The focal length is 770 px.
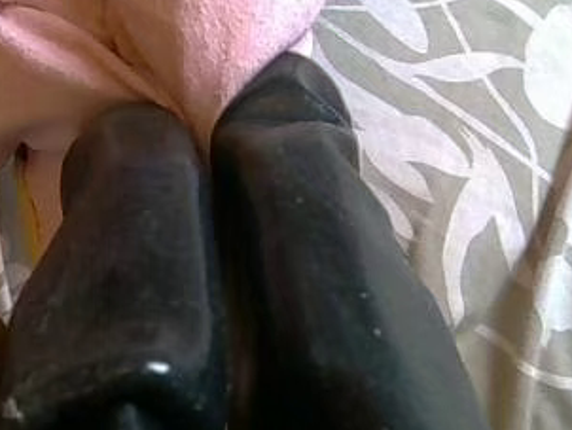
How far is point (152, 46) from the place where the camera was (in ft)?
0.266

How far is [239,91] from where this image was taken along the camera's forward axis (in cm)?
8.2

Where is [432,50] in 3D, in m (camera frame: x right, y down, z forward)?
(0.049, -0.057, 0.265)

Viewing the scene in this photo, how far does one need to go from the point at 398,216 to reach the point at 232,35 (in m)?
0.188

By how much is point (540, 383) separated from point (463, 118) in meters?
0.096

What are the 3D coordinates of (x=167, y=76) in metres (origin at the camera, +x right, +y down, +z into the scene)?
(-0.013, -0.015, 0.081)

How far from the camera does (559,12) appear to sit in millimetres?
275

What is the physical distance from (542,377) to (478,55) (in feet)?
0.374

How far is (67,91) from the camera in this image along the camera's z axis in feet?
0.288

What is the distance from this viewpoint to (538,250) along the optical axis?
273mm

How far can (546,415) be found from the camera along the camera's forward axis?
0.908ft

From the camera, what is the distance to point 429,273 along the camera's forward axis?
26.6 centimetres

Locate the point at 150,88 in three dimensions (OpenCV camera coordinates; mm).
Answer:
(-16, -14, 84)

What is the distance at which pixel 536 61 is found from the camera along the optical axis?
0.273 metres

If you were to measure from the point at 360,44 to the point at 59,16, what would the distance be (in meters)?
0.183

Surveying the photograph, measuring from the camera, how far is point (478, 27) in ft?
0.881
